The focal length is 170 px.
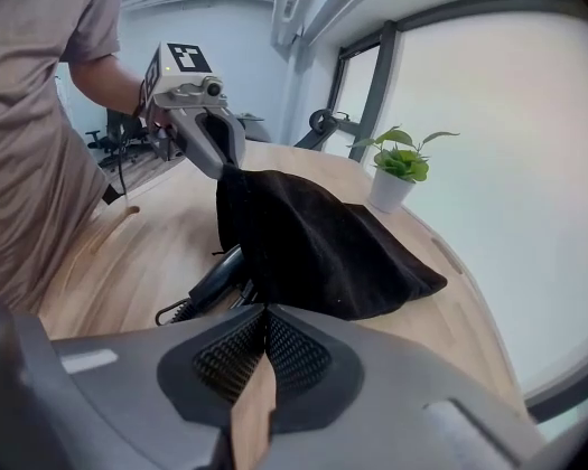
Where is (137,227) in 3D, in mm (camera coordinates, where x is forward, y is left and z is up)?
(196, 240, 8)

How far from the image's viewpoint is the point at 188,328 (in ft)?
0.215

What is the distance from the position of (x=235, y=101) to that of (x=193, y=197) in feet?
9.304

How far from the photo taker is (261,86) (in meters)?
2.036

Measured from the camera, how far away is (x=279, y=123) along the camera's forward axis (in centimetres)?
244.9

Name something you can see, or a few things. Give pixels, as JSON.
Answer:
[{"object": "black hair dryer", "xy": [214, 275]}, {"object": "bag", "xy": [306, 240]}]

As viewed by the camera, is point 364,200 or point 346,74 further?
point 346,74

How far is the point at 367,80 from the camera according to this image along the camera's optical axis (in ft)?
3.444

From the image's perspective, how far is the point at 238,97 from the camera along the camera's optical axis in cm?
209.3

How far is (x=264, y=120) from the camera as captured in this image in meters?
2.399

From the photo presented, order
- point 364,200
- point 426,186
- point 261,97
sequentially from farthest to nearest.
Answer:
point 261,97, point 426,186, point 364,200

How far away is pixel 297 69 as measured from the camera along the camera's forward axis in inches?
71.44

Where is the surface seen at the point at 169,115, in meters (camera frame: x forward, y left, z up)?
(0.130, 0.133, 0.131)

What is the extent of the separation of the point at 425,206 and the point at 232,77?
2.957m

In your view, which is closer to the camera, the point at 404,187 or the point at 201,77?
the point at 201,77

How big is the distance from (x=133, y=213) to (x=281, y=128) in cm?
288.3

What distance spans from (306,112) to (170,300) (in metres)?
2.285

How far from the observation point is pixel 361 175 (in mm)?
641
